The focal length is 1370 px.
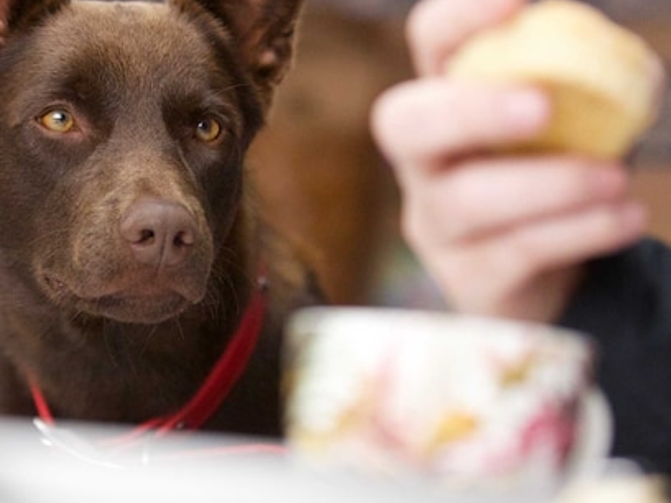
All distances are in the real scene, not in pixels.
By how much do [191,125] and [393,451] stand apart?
0.27 m

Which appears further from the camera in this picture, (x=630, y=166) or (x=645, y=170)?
(x=645, y=170)

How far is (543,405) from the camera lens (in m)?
0.44

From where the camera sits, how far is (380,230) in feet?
4.31

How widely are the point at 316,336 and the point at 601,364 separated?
1.02 ft

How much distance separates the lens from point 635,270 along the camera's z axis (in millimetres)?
712

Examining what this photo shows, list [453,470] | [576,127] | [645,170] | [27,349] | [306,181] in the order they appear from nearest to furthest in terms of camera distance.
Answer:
[453,470], [576,127], [27,349], [306,181], [645,170]

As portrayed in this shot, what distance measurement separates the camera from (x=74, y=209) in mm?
657

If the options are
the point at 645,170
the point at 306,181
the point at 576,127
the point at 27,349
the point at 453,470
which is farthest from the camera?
the point at 645,170

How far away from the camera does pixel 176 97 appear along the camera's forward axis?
647mm

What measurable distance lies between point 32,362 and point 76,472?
244 millimetres

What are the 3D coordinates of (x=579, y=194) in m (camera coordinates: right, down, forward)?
(0.09, -0.02, 0.54)

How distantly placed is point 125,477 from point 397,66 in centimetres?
216

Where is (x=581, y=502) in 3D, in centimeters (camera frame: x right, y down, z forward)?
(9, 9, 52)

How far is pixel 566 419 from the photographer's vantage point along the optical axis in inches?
17.4

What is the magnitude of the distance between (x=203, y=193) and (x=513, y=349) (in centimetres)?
25

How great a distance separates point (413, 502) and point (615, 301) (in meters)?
0.35

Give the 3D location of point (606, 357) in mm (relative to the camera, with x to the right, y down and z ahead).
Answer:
(136, 53, 714)

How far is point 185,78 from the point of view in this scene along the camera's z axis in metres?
0.64

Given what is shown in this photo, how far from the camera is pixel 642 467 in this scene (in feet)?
2.52

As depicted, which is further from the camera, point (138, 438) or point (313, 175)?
point (313, 175)

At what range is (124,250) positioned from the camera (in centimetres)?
62

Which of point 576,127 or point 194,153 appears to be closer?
point 576,127
